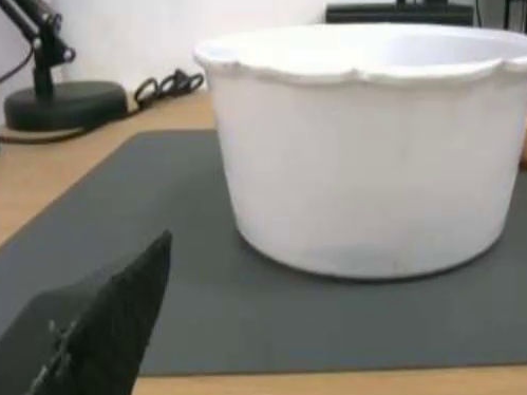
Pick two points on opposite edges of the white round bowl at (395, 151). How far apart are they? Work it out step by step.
Real span ≈ 18.3 cm
Opposite edges: (221, 151), (521, 151)
Span in the image = 521 - 221 = 300 px
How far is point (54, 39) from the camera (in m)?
0.664
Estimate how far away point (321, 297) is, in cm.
29.6
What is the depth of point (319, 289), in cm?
30.2
